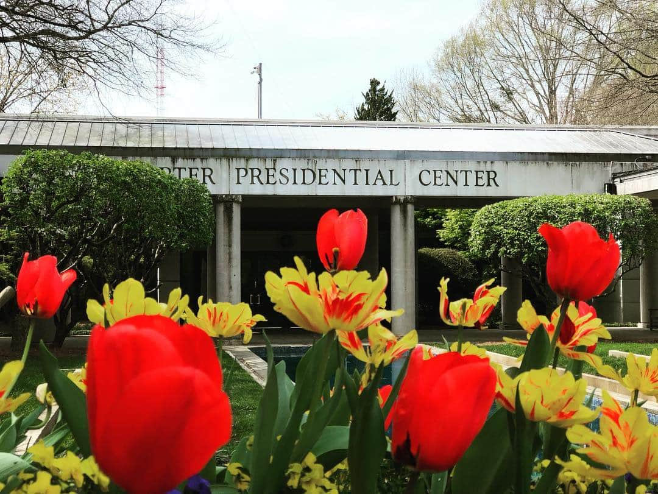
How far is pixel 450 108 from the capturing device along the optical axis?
104 feet

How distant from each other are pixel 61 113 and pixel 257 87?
667 inches

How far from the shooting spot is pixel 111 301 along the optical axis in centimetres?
125

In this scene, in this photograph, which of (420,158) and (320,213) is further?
(320,213)

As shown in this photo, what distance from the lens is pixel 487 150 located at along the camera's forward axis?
687 inches

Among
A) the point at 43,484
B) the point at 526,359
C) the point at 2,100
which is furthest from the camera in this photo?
the point at 2,100

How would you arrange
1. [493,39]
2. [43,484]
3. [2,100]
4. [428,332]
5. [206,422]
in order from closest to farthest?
[206,422] < [43,484] < [428,332] < [2,100] < [493,39]

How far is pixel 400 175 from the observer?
16.7 m

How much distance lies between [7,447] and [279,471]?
19.5 inches

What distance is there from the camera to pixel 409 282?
55.7ft

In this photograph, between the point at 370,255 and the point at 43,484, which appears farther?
the point at 370,255

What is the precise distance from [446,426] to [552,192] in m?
17.2

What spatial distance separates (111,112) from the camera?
13109 mm

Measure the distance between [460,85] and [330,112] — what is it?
26.4ft

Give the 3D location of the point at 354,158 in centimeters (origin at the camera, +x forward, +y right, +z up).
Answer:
(1659, 60, 205)

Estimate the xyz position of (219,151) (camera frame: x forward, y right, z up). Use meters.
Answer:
(16.17, -2.47, 2.15)

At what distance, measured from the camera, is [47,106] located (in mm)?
23344

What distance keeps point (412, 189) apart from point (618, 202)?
446 cm

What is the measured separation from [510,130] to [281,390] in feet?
67.6

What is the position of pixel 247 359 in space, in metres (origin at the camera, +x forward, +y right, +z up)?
(11.61, -1.32, -1.81)

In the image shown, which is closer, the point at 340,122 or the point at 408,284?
the point at 408,284

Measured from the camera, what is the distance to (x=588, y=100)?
13.1m

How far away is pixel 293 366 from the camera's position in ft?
37.6
